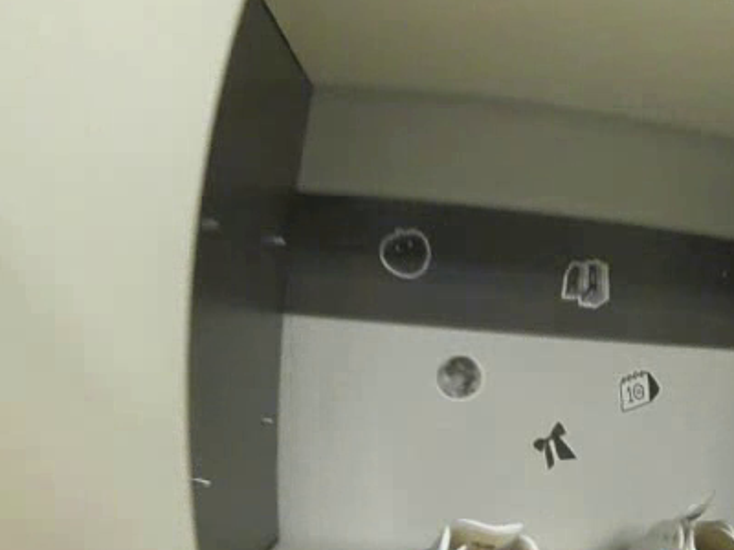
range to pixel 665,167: 17.8 in
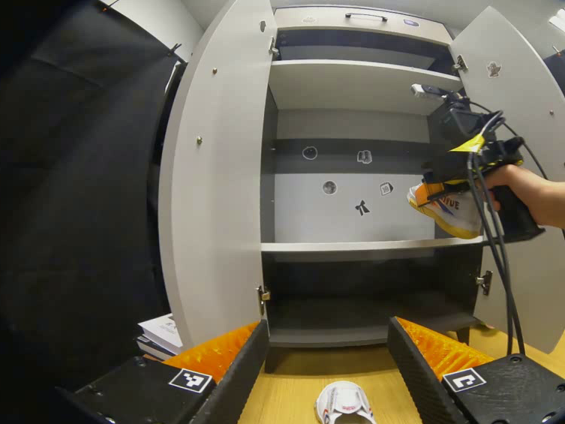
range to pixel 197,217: 8.6 in
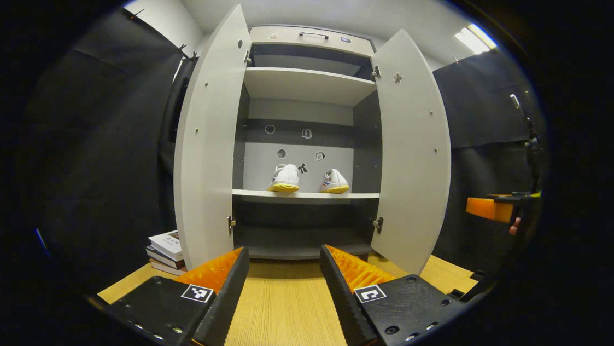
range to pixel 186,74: 29.8 in
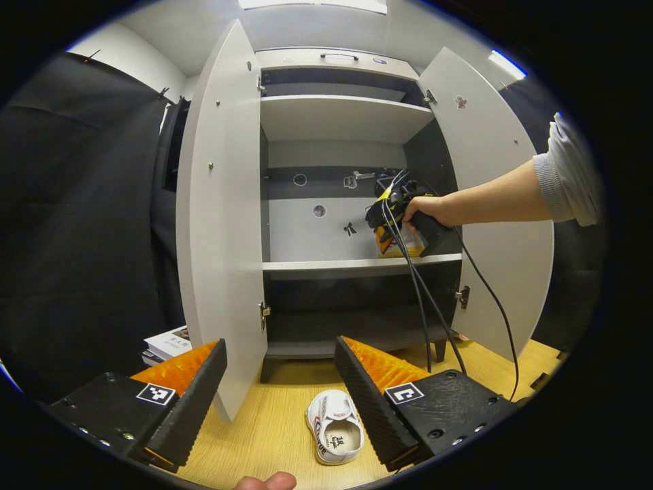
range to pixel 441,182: 19.4 in
